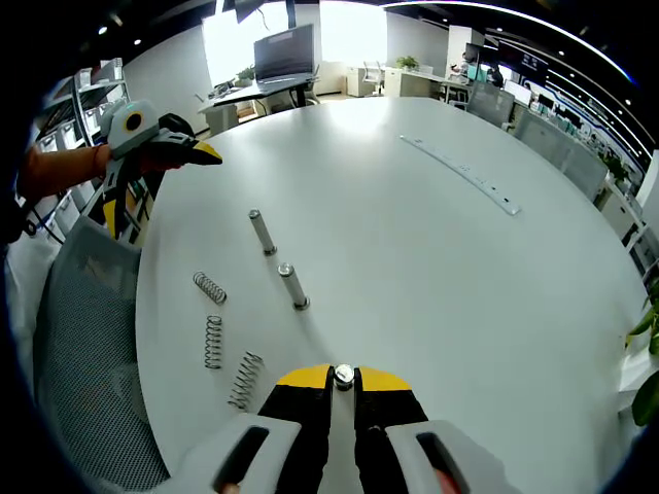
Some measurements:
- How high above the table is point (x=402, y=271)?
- approximately 0.0 cm
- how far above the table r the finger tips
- approximately 4.9 cm
